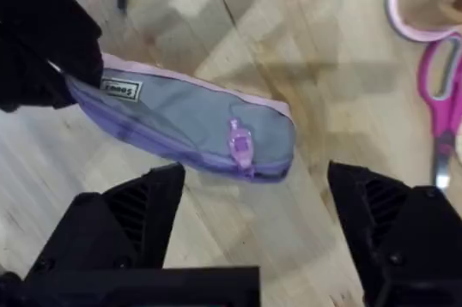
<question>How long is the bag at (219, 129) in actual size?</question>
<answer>Around 18.4 cm</answer>
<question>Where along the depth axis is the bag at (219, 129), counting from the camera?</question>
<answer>Around 25.0 cm</answer>
